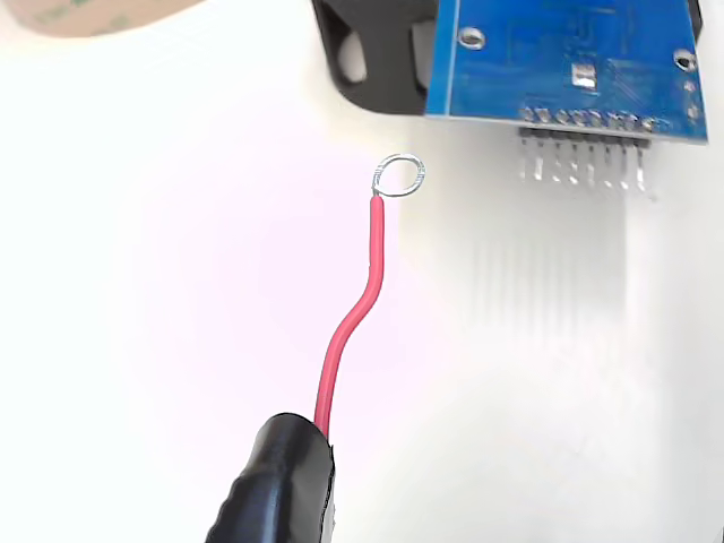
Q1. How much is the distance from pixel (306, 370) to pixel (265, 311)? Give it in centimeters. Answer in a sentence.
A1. Taking depth into account, pixel (306, 370) and pixel (265, 311) are 2.9 centimeters apart.

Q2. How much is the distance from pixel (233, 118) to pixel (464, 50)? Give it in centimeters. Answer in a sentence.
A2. Taking depth into account, pixel (233, 118) and pixel (464, 50) are 13.3 centimeters apart.

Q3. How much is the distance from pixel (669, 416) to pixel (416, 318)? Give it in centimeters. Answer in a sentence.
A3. Taking depth into account, pixel (669, 416) and pixel (416, 318) are 10.1 centimeters apart.

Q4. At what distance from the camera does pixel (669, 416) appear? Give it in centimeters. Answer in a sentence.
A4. Pixel (669, 416) is at a depth of 26.0 centimeters.

